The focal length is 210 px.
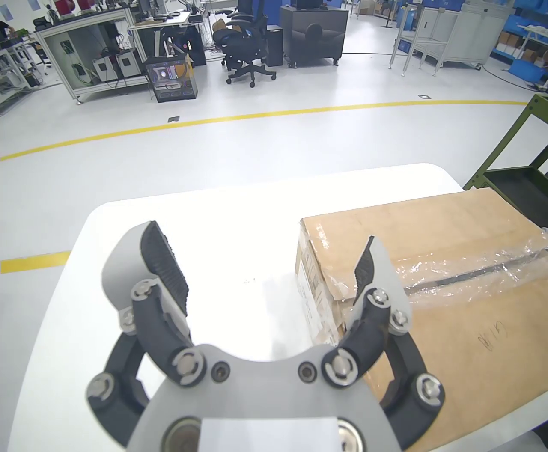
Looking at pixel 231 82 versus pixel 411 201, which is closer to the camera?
pixel 411 201

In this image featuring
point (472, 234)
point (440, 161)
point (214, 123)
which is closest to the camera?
point (472, 234)

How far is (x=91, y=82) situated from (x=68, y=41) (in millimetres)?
468

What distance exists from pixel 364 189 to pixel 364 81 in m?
2.826

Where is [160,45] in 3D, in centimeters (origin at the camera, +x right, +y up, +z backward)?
(-117.3, 202.7, -211.6)

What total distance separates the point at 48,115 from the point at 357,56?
4.496 metres

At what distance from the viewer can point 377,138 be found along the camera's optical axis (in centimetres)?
172.9

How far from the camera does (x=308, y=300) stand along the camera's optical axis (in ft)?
0.987

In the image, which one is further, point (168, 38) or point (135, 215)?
point (168, 38)

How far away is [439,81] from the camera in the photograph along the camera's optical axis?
2.526 metres

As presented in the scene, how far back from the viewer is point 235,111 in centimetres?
208.7

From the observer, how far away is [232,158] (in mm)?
1612

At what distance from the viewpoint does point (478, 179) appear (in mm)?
769

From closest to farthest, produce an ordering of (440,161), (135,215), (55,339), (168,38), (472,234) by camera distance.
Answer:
(472,234) → (55,339) → (135,215) → (440,161) → (168,38)

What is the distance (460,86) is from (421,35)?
99.6cm

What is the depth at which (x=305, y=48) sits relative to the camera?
2.651 metres

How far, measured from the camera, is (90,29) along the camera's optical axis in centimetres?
212.6

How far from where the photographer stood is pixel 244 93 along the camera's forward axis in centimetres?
235.7

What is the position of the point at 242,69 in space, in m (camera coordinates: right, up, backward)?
(-0.306, 2.030, -2.537)

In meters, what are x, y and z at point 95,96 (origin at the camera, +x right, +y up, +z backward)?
(-2.259, 1.732, -2.514)

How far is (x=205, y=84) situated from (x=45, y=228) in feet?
7.803

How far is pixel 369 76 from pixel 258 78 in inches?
58.36

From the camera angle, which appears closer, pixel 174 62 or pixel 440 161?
pixel 440 161
